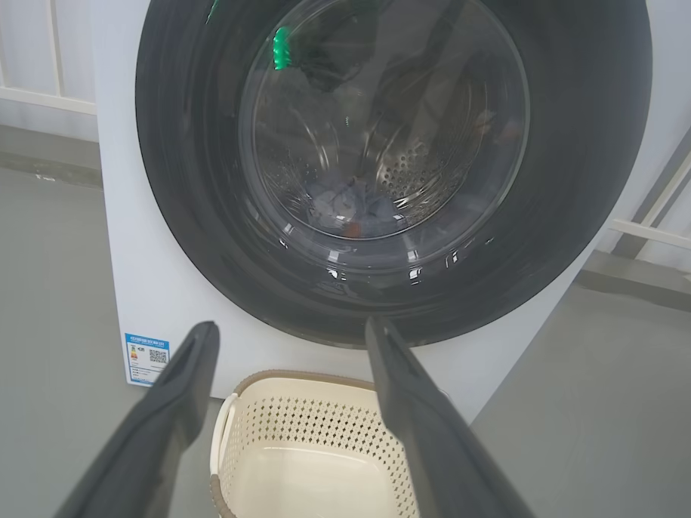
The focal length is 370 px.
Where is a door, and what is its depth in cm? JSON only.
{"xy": [197, 189], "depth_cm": 38.7}
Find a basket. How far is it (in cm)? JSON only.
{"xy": [303, 423], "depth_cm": 56.3}
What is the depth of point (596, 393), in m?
0.792
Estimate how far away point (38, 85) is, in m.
1.005
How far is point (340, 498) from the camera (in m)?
0.527
